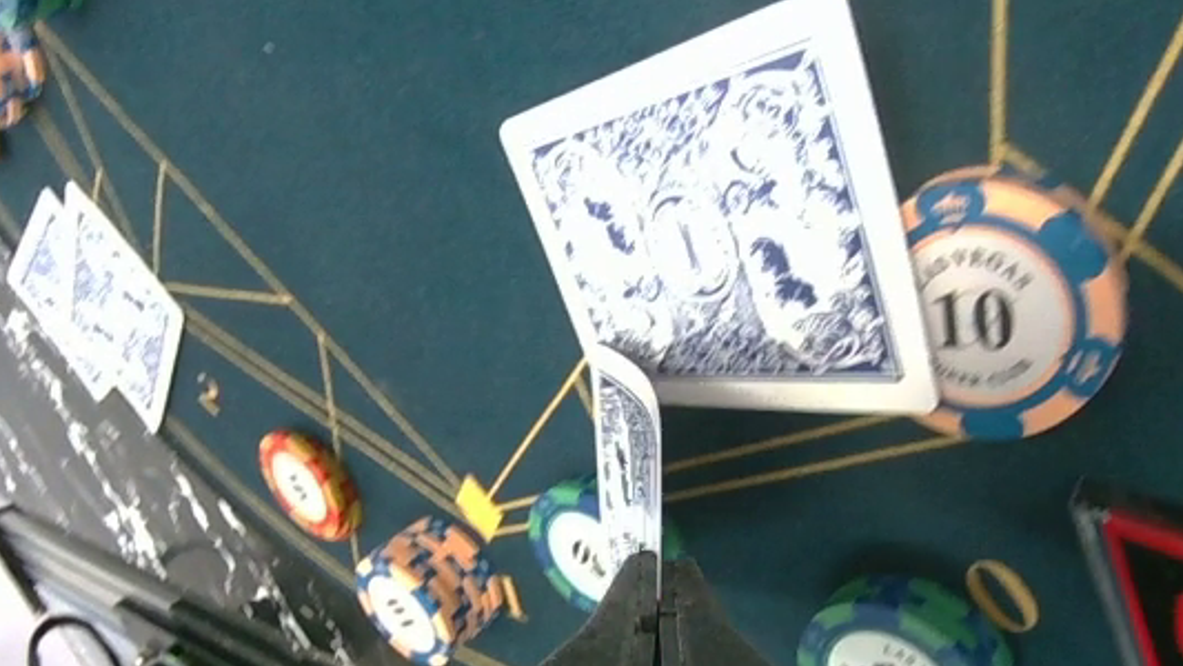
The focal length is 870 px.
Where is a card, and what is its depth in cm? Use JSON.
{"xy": [709, 187], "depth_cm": 15.2}
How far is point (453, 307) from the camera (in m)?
0.216
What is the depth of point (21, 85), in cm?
27.7
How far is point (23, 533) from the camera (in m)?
0.651
